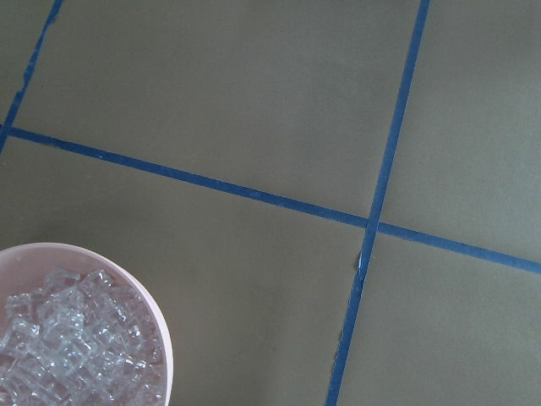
[INFO] pixel x=298, y=154 camera distance (m): 0.405
[INFO] pixel x=198, y=290 camera range (m): 0.385
[INFO] line length pixel x=271, y=377 to pixel x=298, y=154 (m): 0.220
[INFO] Euclidean pixel x=279, y=67–pixel x=198, y=290 (m): 0.249
[INFO] closer to viewer pixel x=308, y=25 vs pixel x=271, y=377: pixel x=271, y=377
[INFO] camera-to-pixel x=353, y=133 distance (m): 0.406
[INFO] straight-line distance pixel x=353, y=133 to pixel x=308, y=25 (m): 0.133
